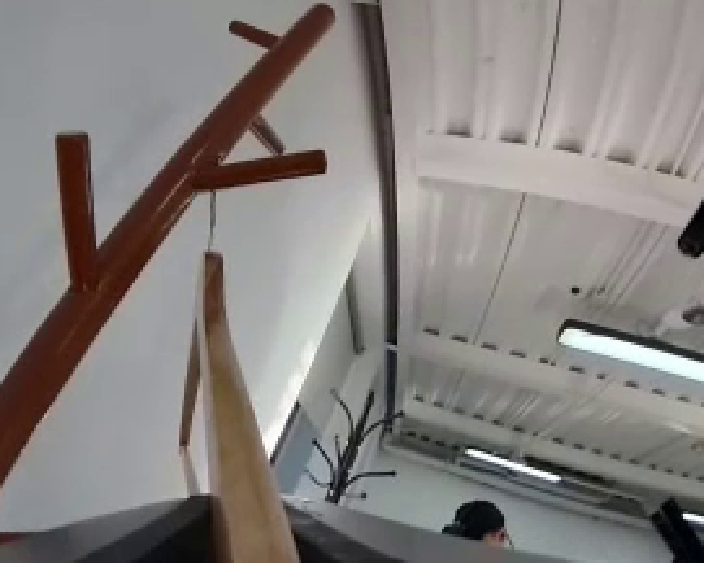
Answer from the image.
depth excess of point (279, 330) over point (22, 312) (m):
0.786
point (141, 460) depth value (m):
0.635
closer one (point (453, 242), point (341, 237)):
point (341, 237)
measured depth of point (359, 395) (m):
3.048
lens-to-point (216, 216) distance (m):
0.739
